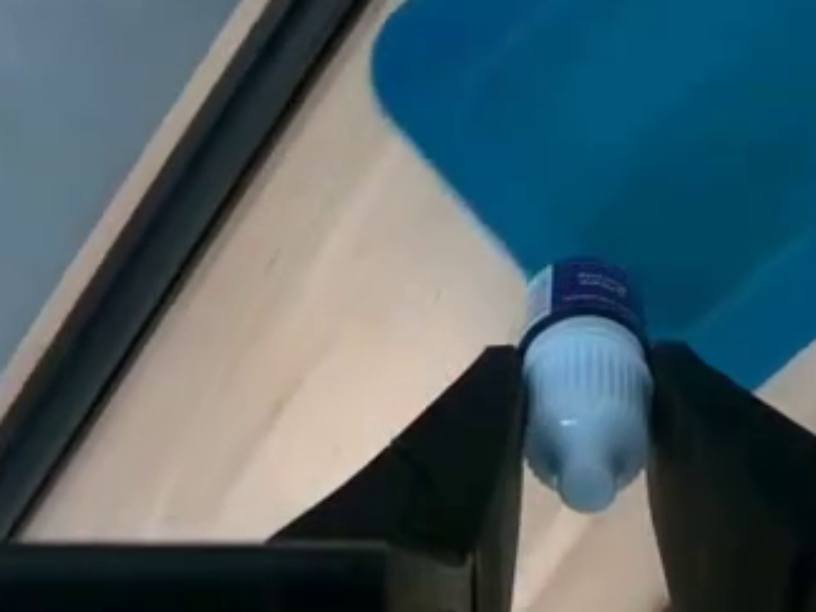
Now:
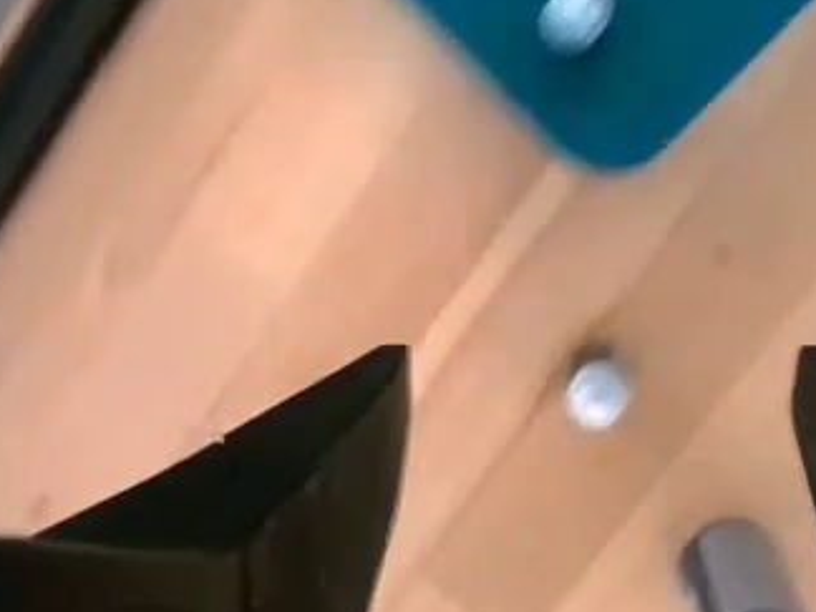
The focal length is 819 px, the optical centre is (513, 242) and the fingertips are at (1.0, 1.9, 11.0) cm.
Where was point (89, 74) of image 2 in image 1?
[148, 333]
